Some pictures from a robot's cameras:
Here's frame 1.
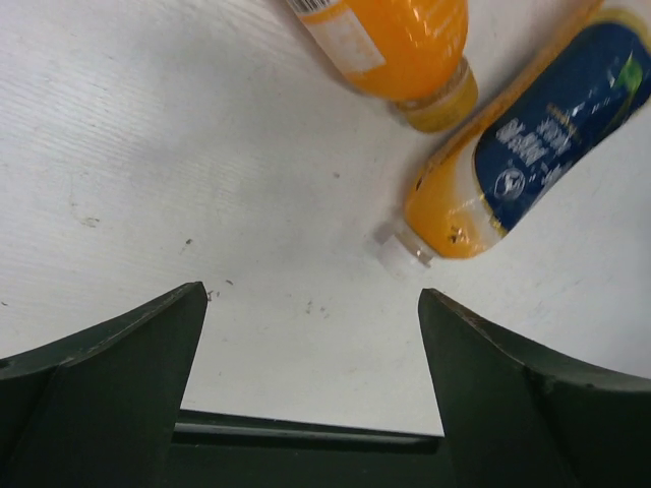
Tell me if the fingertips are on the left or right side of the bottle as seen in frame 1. left
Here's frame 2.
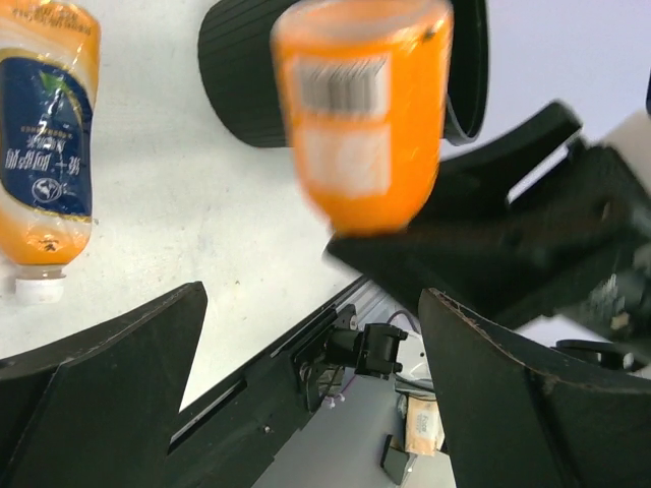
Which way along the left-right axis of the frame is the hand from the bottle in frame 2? right
